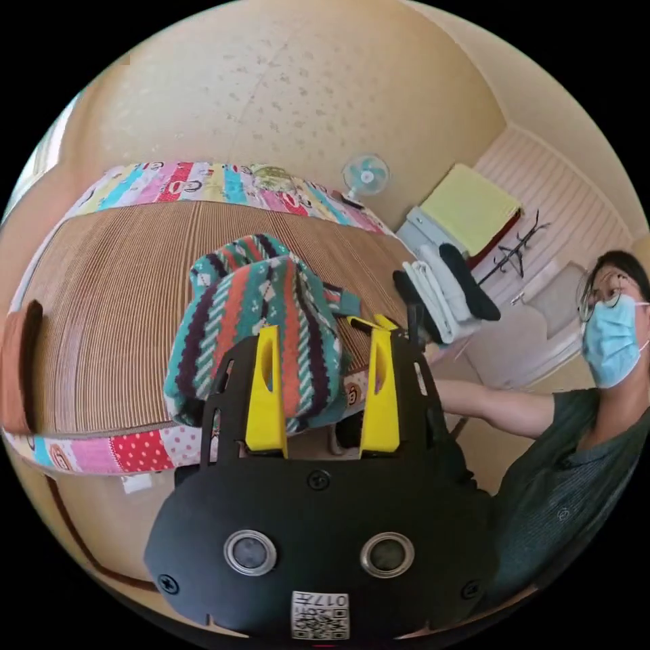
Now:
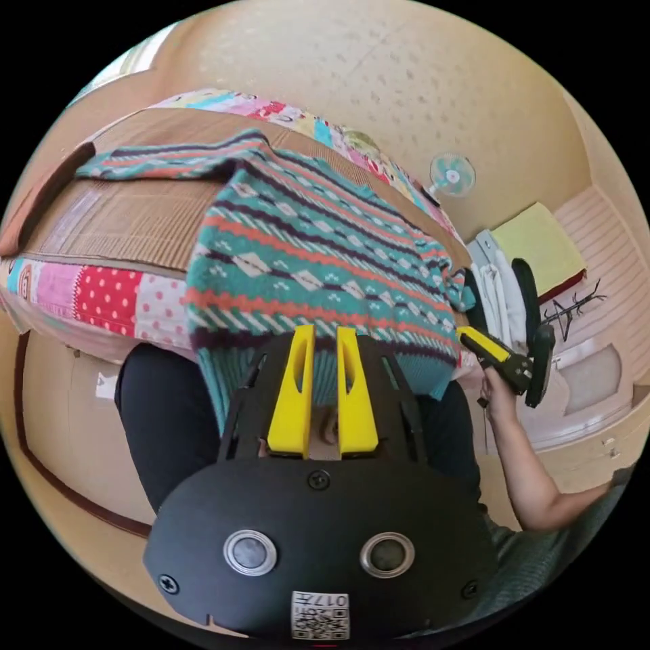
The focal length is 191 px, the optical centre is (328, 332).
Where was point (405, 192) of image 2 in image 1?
[326, 214]
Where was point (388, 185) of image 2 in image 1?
[307, 217]
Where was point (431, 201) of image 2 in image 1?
[353, 206]
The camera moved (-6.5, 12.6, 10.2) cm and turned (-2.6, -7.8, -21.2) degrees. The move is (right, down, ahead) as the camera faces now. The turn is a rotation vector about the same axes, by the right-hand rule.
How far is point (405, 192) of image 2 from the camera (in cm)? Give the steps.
In image 1: (326, 214)
Lens distortion: too large to triangulate
Depth ≈ 94.8 cm
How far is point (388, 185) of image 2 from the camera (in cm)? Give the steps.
In image 1: (307, 217)
Lens distortion: too large to triangulate
Depth ≈ 82.0 cm
